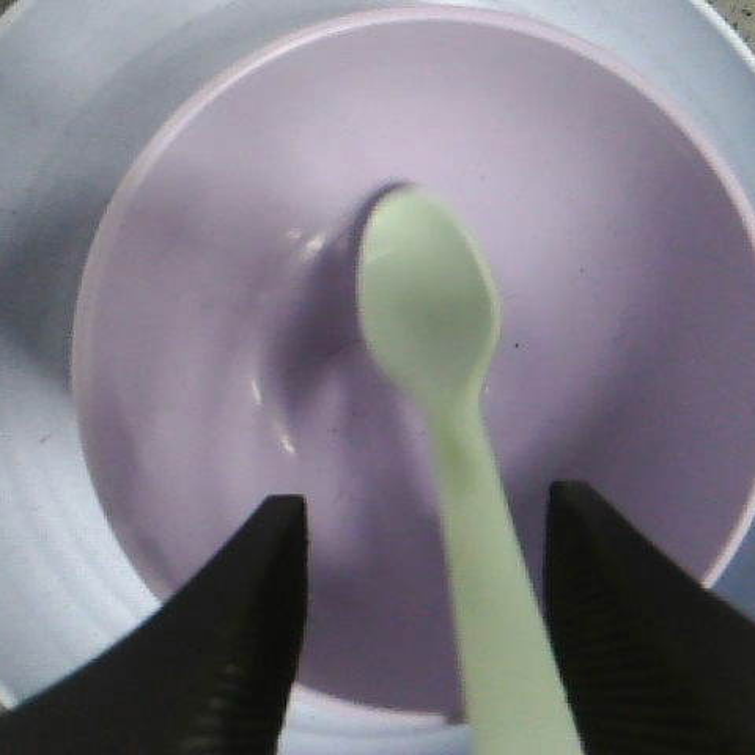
Where should a robot be, left or right of the lavender bowl located at column 228, row 386, to push it away from the side edge of the picture it's nearest?
left

Which way, right or left, should the robot turn its wrist to bring the plate located at column 47, row 114 to the middle of the picture?
left

